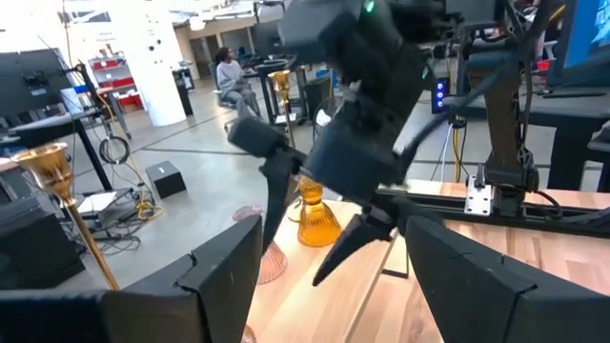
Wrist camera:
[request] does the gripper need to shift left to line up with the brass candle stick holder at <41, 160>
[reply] yes
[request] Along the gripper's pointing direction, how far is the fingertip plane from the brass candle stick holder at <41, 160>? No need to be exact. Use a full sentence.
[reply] The along-axis distance from the fingertips to the brass candle stick holder at <41, 160> works out to 4 in.
